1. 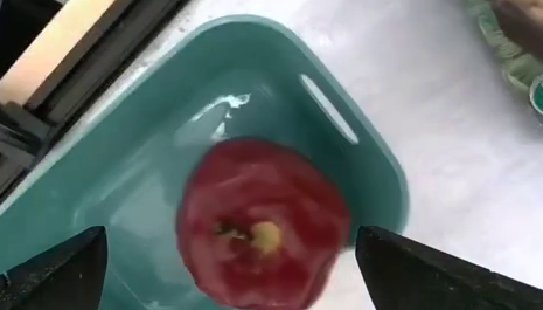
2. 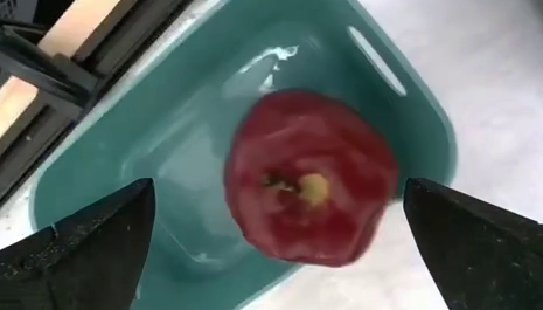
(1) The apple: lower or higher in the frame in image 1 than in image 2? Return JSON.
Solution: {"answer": "lower"}
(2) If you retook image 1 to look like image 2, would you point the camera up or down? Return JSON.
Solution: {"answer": "down"}
